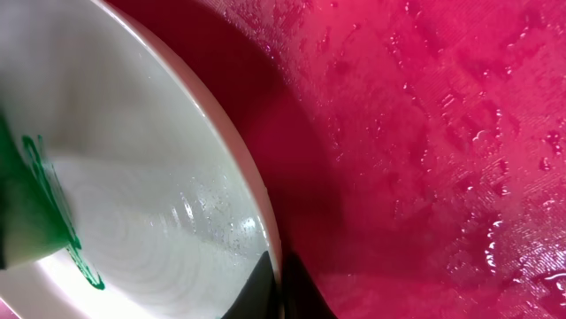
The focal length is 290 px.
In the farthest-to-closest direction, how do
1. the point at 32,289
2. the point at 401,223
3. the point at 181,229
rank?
the point at 32,289 → the point at 181,229 → the point at 401,223

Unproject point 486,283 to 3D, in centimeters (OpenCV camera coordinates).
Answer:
(5.7, 3.4, 7.9)

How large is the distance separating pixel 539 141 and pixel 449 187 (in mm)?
21

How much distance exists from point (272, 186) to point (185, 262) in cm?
5.0

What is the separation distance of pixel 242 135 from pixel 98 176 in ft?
0.218

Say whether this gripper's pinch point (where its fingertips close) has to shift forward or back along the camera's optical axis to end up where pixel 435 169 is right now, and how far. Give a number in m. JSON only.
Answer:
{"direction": "back", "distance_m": 0.022}

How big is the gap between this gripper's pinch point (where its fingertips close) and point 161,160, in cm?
5.3

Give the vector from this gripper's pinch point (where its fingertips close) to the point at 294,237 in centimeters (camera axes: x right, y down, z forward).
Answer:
(0.5, -0.8, 0.1)

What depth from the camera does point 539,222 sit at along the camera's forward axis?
6.9 centimetres

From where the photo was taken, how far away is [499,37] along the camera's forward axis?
0.194 feet

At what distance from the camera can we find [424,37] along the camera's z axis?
0.063 meters

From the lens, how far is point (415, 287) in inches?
3.41

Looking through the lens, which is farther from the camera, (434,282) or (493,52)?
(434,282)

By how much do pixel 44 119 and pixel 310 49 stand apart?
110mm

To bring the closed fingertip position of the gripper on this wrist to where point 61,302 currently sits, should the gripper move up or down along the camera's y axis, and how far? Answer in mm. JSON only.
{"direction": "down", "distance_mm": 40}

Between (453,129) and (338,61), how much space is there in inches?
1.26

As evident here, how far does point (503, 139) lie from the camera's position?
0.214 feet

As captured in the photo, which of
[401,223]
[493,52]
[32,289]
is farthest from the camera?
[32,289]

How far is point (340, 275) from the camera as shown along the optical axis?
0.094m

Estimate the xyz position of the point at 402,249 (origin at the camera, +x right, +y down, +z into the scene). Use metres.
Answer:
(0.036, 0.027, 0.084)

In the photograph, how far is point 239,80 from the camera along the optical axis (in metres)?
0.082

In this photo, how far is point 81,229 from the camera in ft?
0.422

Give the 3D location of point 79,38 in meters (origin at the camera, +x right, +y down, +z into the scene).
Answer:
(-0.064, -0.038, 0.091)

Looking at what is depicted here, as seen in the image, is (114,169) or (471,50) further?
(114,169)

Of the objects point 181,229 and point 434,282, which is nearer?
point 434,282

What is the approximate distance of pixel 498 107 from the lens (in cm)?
6.3

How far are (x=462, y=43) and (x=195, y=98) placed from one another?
6.6 centimetres
